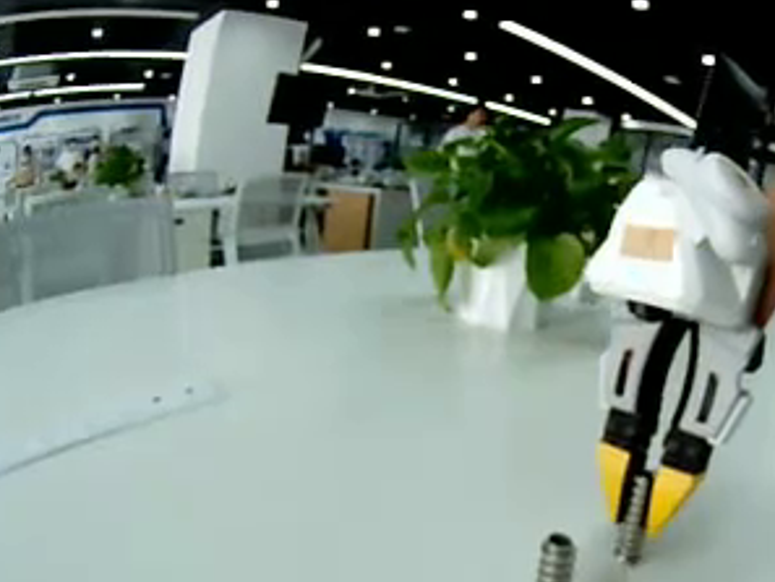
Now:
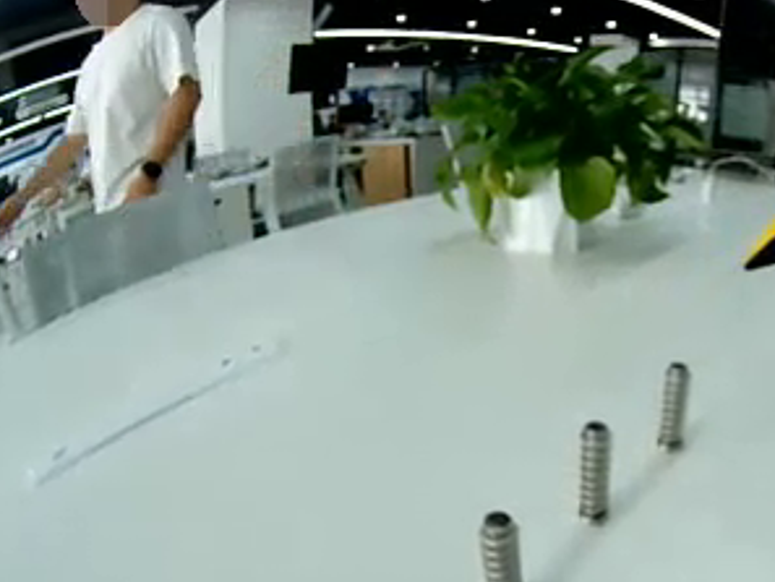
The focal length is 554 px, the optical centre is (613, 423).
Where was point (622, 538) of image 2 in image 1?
out of view
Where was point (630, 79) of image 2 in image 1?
[607, 158]
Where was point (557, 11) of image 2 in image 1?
[537, 80]
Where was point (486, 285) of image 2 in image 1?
[443, 357]
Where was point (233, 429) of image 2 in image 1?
[159, 478]
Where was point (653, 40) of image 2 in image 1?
[625, 121]
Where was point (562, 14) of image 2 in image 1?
[541, 84]
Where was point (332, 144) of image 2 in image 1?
[300, 182]
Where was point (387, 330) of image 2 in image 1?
[332, 392]
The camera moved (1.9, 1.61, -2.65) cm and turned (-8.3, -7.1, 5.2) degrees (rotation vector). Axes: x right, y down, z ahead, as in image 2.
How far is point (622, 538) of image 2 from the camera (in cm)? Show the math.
In image 1: out of view, so can't triangulate
Depth by eye ~ 29.0 cm
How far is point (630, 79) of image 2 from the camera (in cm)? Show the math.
In image 1: (607, 158)
Lens distortion: too large to triangulate
Depth by eye ~ 63.6 cm
